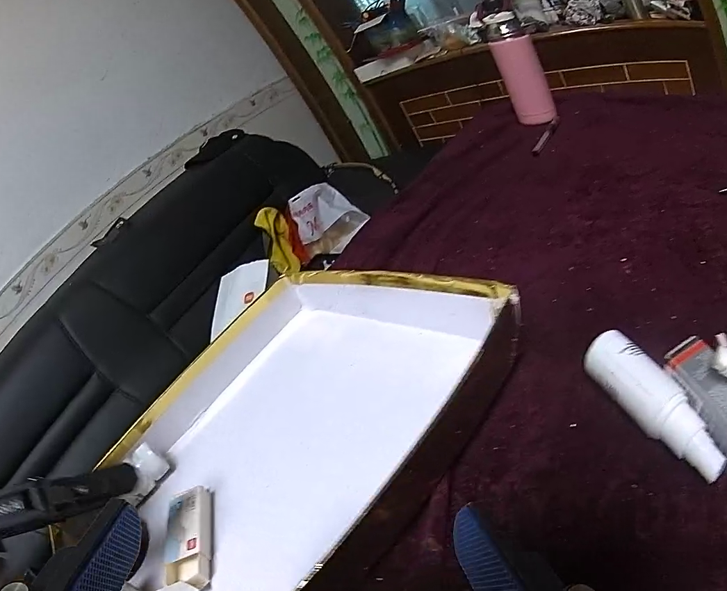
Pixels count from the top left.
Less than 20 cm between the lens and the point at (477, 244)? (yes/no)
no
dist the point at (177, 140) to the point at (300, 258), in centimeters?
about 67.6 cm
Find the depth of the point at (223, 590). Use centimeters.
about 18.7 cm
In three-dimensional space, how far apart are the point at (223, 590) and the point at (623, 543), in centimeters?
about 21.4 cm
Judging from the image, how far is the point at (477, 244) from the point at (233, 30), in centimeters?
about 167.6 cm
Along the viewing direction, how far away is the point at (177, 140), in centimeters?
about 139.7 cm
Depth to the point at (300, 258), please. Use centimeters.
about 129.4 cm
